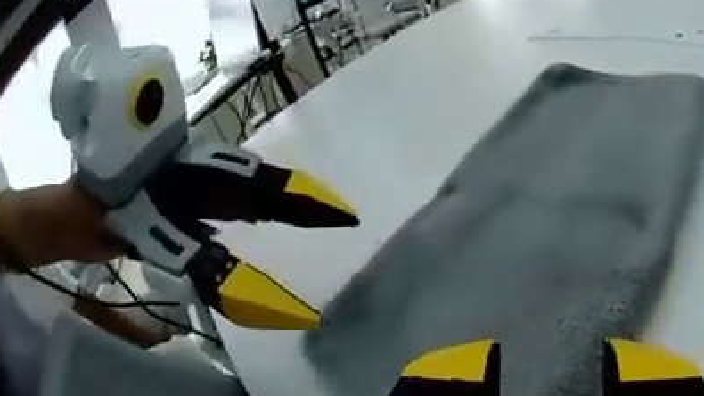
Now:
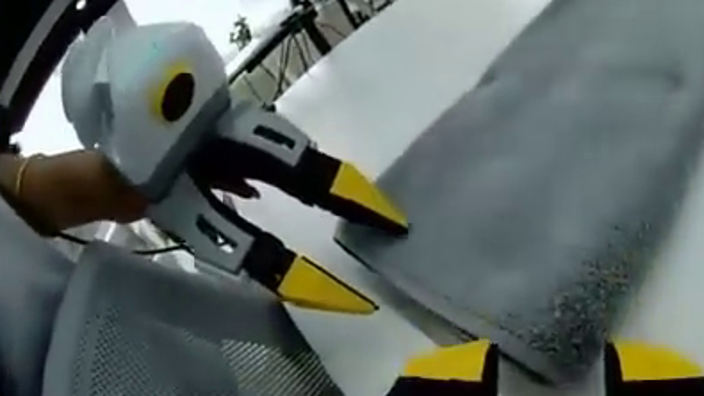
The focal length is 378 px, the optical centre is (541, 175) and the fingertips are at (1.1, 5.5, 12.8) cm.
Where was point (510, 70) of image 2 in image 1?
[472, 182]
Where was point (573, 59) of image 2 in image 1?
[535, 175]
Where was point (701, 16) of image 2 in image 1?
[667, 133]
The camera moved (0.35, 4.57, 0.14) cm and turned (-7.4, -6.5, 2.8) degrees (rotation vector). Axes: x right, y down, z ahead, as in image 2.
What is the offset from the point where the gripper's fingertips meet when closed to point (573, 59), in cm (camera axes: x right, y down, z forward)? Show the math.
Match in image 1: (535, 175)
Lens distortion: small
Corrected for the turn = (535, 175) rotated by (7.4, 6.5, -2.8) degrees = (577, 125)
Shift in y = 125 - 59 = 66 px
Pixels from centre = 125 - 175 = -50 px
Depth = (focal length * move down - pixels from centre * move ahead) / shift = (378 * 4.57 - (-50) * 0.14) / 66 = (1727.46 - (-7)) / 66 = 1734.46 / 66 = 26.3 cm
Right of the camera ≈ 2.3 cm
Down from the camera ≈ -8.4 cm
Offset = (right, down, depth) - fingertips = (2.3, -8.4, 26.3) - (1.1, 5.5, 12.8) = (1.2, -13.9, 13.5) cm
Would the fingertips close on that exact spot? no
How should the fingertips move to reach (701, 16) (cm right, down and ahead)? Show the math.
Match in image 1: (667, 133)
Lens distortion: too large to triangulate
Estimated depth ≈ 24.7 cm
Right of the camera ≈ 12.0 cm
Down from the camera ≈ -11.9 cm
Offset = (right, down, depth) - fingertips = (12.0, -11.9, 24.7) - (1.1, 5.5, 12.8) = (10.9, -17.4, 11.9) cm
Would the fingertips close on that exact spot? no
